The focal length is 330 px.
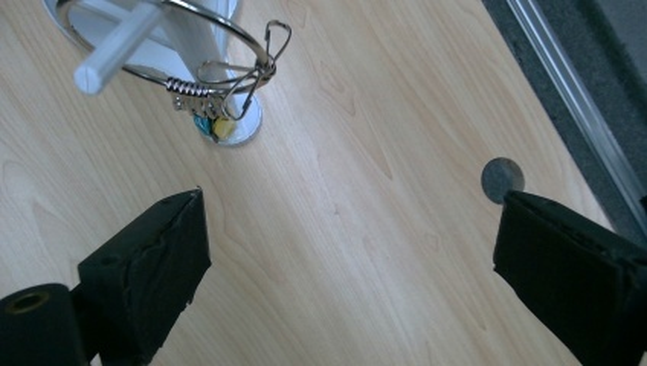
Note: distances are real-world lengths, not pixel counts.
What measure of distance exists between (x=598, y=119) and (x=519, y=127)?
102.7 centimetres

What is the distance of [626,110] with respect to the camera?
1096 millimetres

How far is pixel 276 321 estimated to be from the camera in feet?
0.975

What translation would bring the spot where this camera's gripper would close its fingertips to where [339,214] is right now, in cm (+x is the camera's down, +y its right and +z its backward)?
(2.3, 0.7, -20.0)

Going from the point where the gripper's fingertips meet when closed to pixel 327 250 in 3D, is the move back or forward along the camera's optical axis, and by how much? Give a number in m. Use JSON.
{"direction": "forward", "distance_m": 0.196}

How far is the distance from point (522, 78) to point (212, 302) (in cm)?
38.6

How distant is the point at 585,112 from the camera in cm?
108.3

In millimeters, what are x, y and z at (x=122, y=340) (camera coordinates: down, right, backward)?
(29, -37, -60)

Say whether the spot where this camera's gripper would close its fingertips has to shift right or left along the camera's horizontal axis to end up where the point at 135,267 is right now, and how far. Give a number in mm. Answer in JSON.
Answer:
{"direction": "left", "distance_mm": 43}

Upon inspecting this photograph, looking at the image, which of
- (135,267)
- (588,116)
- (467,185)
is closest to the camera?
(135,267)

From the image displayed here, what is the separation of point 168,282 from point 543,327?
1.302 feet

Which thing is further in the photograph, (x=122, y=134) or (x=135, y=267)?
(x=122, y=134)

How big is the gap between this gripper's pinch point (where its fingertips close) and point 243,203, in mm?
204

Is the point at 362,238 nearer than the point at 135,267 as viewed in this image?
No

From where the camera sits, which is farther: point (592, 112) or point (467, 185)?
point (592, 112)

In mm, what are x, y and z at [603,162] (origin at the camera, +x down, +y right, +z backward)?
(-67, 926, -1086)

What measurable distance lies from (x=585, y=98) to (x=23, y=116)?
1394 mm

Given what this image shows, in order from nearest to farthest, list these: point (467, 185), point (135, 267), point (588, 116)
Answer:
1. point (135, 267)
2. point (467, 185)
3. point (588, 116)

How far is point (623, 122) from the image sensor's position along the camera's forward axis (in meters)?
1.094

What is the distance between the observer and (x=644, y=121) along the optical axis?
110.1 centimetres

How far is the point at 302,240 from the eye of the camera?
30.5 cm

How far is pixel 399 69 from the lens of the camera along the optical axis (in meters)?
0.333

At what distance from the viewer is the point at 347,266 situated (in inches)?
12.22

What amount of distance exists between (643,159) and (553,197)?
1111mm

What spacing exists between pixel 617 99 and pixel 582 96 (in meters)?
0.125

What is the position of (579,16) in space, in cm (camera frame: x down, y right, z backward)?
(-55.3, 84.8, -109.1)

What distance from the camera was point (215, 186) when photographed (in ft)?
0.972
